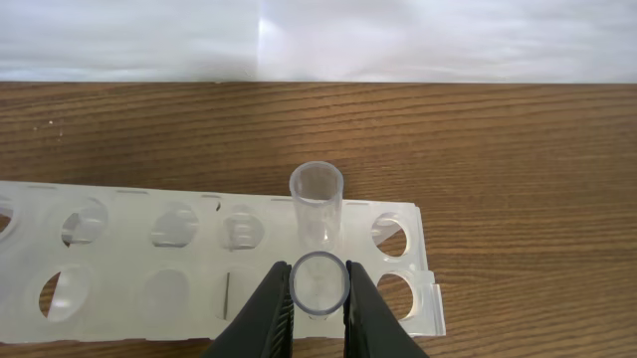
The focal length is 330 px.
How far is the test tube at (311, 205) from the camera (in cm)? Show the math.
Real size ≈ 1.6 cm
Endpoints: (294, 205), (340, 205)
Size in the image = 340 − 294 = 46 px
Distance = focal length × real size ÷ size in the image = 330 × 1.6 ÷ 46 = 11.5 cm
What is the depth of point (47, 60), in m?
0.228
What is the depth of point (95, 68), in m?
0.240
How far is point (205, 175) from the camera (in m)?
0.232
